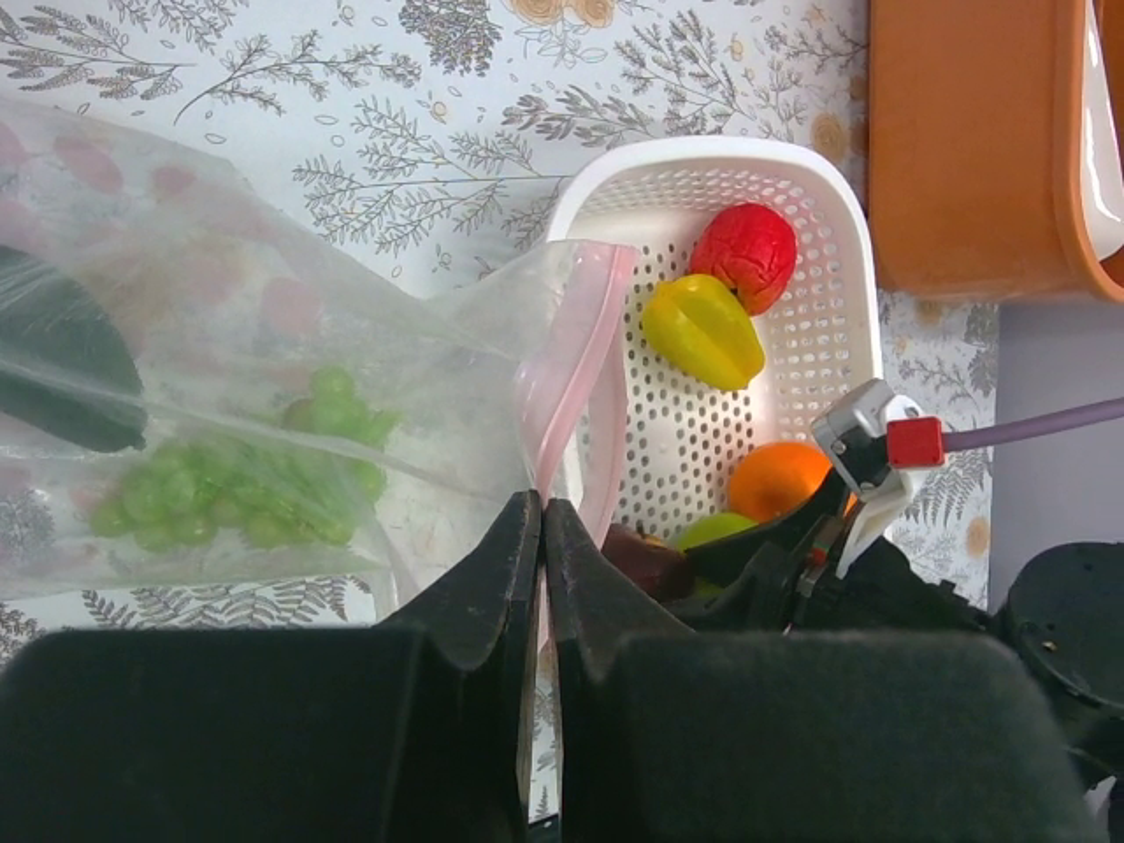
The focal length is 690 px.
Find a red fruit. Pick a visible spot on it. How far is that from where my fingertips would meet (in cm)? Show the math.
Where the fingertips would meet: pixel (541, 511), depth ≈ 14.9 cm
Red fruit: pixel (747, 246), depth ≈ 41.6 cm
Ahead = object depth − fingertip depth = 41.6 − 14.9 = 26.7 cm
Right of the fingertips ≈ 12.2 cm
Down from the fingertips ≈ -12.8 cm
Distance = √(ahead² + right² + down²) = √(26.7² + 12.2² + (-12.8)²) = 32.0 cm
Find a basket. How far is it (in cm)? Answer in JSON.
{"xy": [650, 197], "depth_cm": 41.7}
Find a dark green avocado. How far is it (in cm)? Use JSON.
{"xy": [67, 369], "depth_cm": 28.0}
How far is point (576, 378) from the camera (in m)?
0.16
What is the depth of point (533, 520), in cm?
12.5
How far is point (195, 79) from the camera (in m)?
0.33
